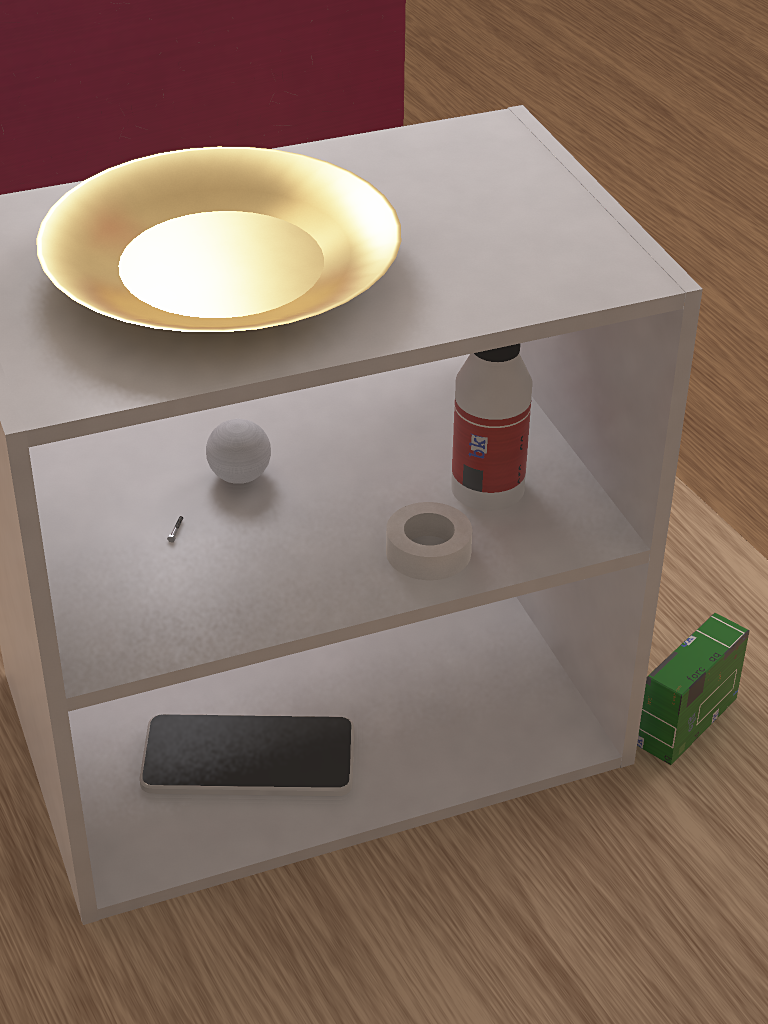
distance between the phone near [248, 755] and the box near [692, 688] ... 0.31 m
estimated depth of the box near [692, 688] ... 1.21 m
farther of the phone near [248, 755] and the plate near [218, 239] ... the phone
